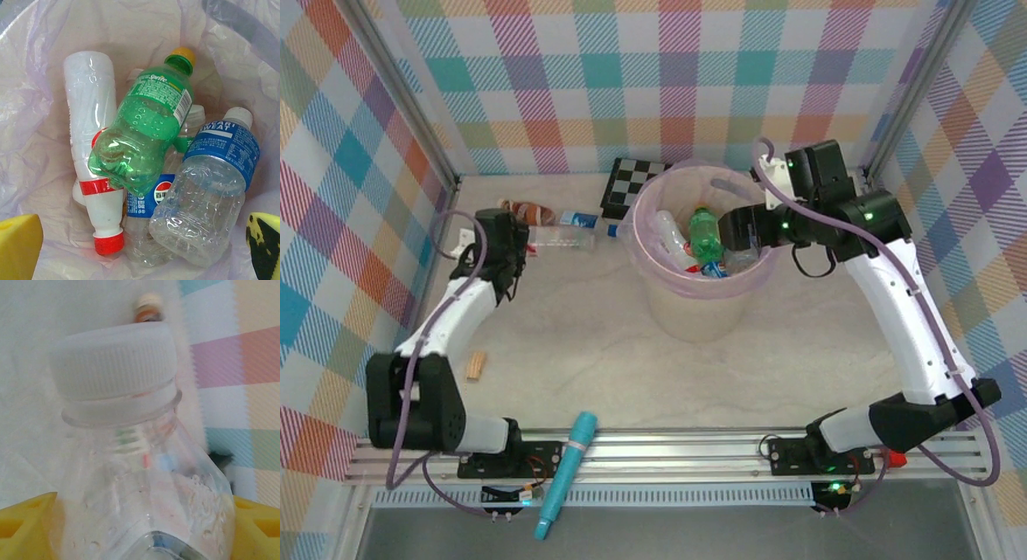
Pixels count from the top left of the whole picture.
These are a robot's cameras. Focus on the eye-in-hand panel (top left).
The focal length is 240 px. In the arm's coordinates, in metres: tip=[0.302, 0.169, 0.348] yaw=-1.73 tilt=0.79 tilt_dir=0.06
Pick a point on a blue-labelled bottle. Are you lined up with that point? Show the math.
Blue-labelled bottle: pixel (214, 190)
Where the gripper would land if it went straight down: (168, 219)
Error right in the picture ≈ 0.035 m
Error up in the picture ≈ 0.021 m
Picture right, in the arm's axes = (cos(yaw), sin(yaw)) = (cos(-1.73), sin(-1.73)) = (-0.159, -0.987)
Picture up, in the arm's axes = (-sin(yaw), cos(yaw)) = (0.987, -0.159)
Move = error right × picture right + error up × picture up = 0.035 × (-0.159, -0.987) + 0.021 × (0.987, -0.159) = (0.015, -0.038) m
Goal = tip + move = (0.302, 0.169) + (0.015, -0.038) = (0.317, 0.131) m
Length of the move = √(0.015² + (-0.038)²) = 0.041 m
Lined up (within 0.02 m)? 0.041 ≥ 0.02, so no
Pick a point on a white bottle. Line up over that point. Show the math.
White bottle: pixel (93, 112)
Where the gripper would land if it went straight down: (168, 219)
Error right in the picture ≈ -0.072 m
Error up in the picture ≈ 0.100 m
Picture right, in the arm's axes = (cos(yaw), sin(yaw)) = (cos(-1.73), sin(-1.73)) = (-0.159, -0.987)
Picture up, in the arm's axes = (-sin(yaw), cos(yaw)) = (0.987, -0.159)
Move = error right × picture right + error up × picture up = -0.072 × (-0.159, -0.987) + 0.100 × (0.987, -0.159) = (0.110, 0.055) m
Goal = tip + move = (0.302, 0.169) + (0.110, 0.055) = (0.412, 0.224) m
Length of the move = √(0.110² + 0.055²) = 0.123 m
Lined up before moving (within 0.02 m)? 0.123 ≥ 0.02, so no
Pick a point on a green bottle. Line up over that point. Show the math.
Green bottle: pixel (142, 136)
Where the gripper would land if it went straight down: (168, 219)
Error right in the picture ≈ -0.017 m
Error up in the picture ≈ 0.063 m
Picture right, in the arm's axes = (cos(yaw), sin(yaw)) = (cos(-1.73), sin(-1.73)) = (-0.159, -0.987)
Picture up, in the arm's axes = (-sin(yaw), cos(yaw)) = (0.987, -0.159)
Move = error right × picture right + error up × picture up = -0.017 × (-0.159, -0.987) + 0.063 × (0.987, -0.159) = (0.065, 0.007) m
Goal = tip + move = (0.302, 0.169) + (0.065, 0.007) = (0.367, 0.176) m
Length of the move = √(0.065² + 0.007²) = 0.065 m
Lined up before moving (within 0.02 m)? 0.065 ≥ 0.02, so no
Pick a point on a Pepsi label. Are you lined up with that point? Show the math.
Pepsi label: pixel (148, 202)
Where the gripper would land if it went straight down: (168, 219)
Error right in the picture ≈ -0.025 m
Error up in the picture ≈ 0.014 m
Picture right, in the arm's axes = (cos(yaw), sin(yaw)) = (cos(-1.73), sin(-1.73)) = (-0.159, -0.987)
Picture up, in the arm's axes = (-sin(yaw), cos(yaw)) = (0.987, -0.159)
Move = error right × picture right + error up × picture up = -0.025 × (-0.159, -0.987) + 0.014 × (0.987, -0.159) = (0.018, 0.022) m
Goal = tip + move = (0.302, 0.169) + (0.018, 0.022) = (0.320, 0.191) m
Length of the move = √(0.018² + 0.022²) = 0.028 m
Lined up (within 0.02 m)? 0.028 ≥ 0.02, so no
